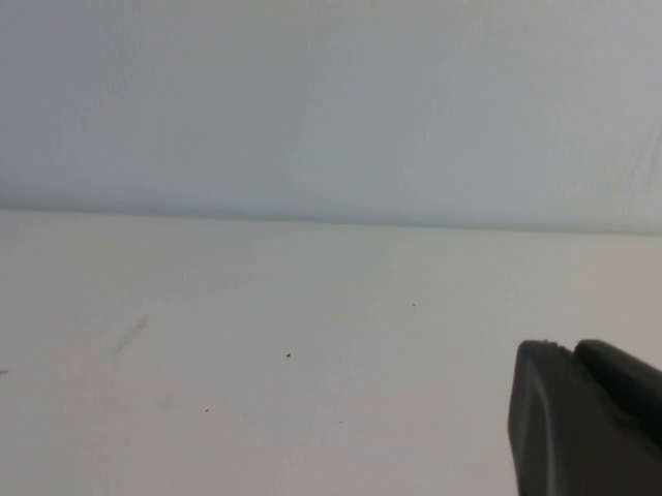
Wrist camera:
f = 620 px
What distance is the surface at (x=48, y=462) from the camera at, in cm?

approximately 35.9 centimetres

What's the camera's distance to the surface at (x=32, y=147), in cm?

approximately 68.0 centimetres

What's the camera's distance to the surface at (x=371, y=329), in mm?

approximately 494 millimetres

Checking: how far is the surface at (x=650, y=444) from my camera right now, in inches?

approximately 2.7 inches

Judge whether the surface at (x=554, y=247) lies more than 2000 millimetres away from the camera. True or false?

false

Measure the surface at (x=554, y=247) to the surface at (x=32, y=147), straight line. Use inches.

approximately 22.2 inches

